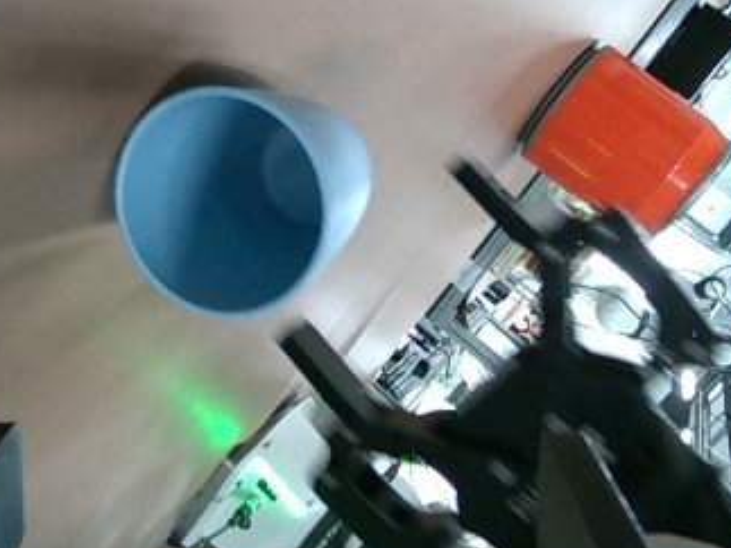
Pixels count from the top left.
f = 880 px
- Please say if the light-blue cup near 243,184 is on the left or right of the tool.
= left
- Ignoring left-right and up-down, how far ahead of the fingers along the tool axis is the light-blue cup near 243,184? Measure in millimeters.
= 217
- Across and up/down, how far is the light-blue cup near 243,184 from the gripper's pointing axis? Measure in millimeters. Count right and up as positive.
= [-31, 28]
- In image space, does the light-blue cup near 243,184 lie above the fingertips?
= yes
